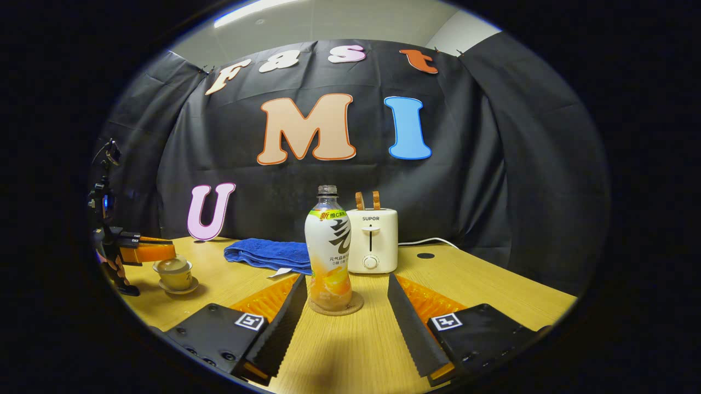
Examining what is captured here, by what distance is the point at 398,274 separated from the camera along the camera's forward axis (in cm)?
38.6

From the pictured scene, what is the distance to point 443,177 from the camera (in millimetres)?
709

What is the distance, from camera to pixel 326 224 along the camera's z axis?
0.22 meters

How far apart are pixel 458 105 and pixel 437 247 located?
34.72 inches

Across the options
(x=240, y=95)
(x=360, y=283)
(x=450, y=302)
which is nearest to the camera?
(x=450, y=302)

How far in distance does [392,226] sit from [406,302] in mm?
289

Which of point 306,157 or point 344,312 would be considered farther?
point 306,157

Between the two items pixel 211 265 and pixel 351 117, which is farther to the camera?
pixel 351 117

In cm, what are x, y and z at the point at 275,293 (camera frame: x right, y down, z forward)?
(-5.6, 7.8, 10.7)

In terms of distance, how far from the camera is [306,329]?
181 mm

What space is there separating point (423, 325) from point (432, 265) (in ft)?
1.37

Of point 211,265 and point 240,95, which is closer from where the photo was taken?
point 211,265

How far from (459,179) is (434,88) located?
611 mm

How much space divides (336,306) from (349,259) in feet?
0.57

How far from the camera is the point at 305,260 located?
0.45m

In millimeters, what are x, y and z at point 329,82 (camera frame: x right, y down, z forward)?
(-96, -626, 640)

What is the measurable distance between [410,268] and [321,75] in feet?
3.17

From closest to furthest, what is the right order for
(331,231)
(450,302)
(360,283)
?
(450,302) < (331,231) < (360,283)

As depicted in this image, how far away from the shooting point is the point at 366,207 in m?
0.69

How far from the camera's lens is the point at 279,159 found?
0.63 metres

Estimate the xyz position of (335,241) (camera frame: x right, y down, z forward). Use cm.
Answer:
(-1.8, 5.6, 21.8)

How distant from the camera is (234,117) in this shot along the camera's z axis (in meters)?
0.64

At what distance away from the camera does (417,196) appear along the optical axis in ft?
2.26
